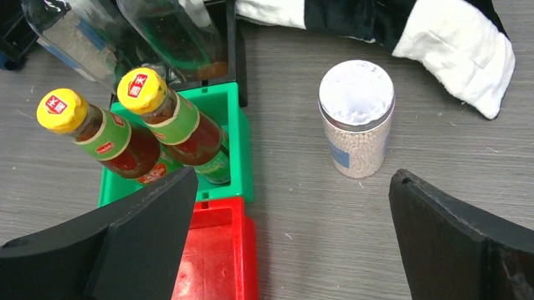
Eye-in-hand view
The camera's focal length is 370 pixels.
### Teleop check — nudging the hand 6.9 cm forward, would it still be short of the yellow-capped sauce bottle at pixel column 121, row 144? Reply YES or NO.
YES.

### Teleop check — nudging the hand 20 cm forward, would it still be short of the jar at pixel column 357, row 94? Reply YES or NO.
NO.

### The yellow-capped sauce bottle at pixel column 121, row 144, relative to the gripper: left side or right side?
Hmm, left.

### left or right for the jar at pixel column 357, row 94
Right.

